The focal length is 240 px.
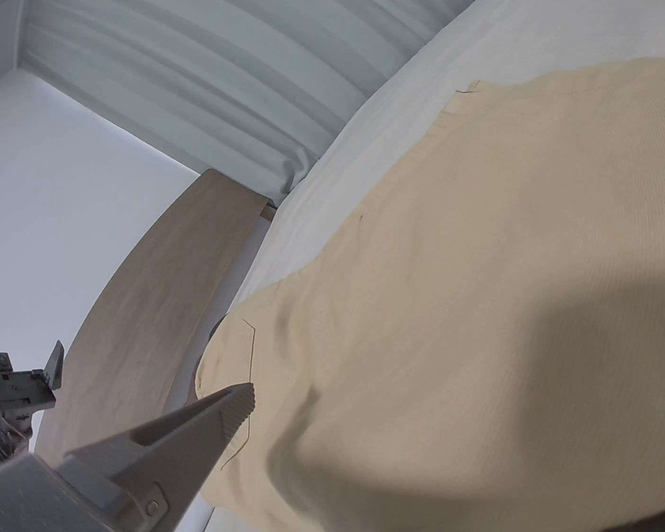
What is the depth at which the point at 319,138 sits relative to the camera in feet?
3.520

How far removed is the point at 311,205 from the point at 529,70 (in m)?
0.456

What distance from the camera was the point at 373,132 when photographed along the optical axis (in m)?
0.409

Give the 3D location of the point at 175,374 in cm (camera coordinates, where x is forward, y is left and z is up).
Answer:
(75.3, 55.9, -37.4)

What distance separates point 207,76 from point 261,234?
798 mm

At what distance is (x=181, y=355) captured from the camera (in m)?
0.798

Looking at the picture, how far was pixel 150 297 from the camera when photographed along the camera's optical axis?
0.832 meters

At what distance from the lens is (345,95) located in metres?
0.896

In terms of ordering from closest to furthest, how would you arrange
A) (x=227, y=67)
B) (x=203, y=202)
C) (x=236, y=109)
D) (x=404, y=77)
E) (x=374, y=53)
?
(x=404, y=77)
(x=374, y=53)
(x=227, y=67)
(x=236, y=109)
(x=203, y=202)

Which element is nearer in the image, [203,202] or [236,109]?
[236,109]

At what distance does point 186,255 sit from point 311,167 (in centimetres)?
71.1

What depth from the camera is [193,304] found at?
0.911 meters

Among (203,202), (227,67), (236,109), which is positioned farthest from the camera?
(203,202)

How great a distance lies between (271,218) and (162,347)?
83.2 cm

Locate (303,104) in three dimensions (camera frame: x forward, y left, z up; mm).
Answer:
(961, 142, 700)

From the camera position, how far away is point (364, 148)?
397 mm

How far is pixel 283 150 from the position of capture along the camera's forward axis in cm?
114.6

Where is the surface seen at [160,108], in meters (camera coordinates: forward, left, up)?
(0.987, 0.897, 0.779)

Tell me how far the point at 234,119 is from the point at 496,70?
47.51 inches

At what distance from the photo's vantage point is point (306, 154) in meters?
1.146

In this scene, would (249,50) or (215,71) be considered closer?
(249,50)

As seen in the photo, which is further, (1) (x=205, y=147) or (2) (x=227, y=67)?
(1) (x=205, y=147)

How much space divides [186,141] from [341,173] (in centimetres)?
113.3
